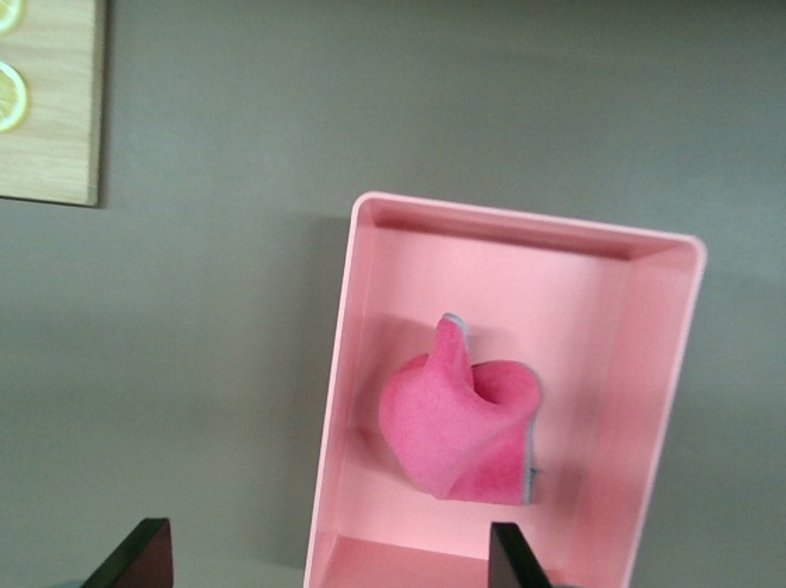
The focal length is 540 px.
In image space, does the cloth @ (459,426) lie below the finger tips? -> No.
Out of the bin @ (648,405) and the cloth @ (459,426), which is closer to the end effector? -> The cloth is the nearer one.
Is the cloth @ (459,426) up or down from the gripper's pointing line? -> It's down in the gripper's frame.
